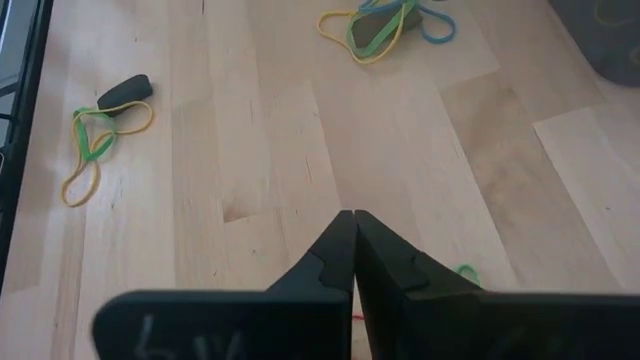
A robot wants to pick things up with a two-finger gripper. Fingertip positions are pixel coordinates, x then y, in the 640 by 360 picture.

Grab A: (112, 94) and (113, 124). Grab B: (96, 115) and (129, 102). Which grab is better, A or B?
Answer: A

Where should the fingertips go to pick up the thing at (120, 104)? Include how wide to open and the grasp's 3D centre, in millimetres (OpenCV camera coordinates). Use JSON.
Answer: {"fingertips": [[113, 135], [117, 81]], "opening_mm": 68, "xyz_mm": [-210, -75, 334]}

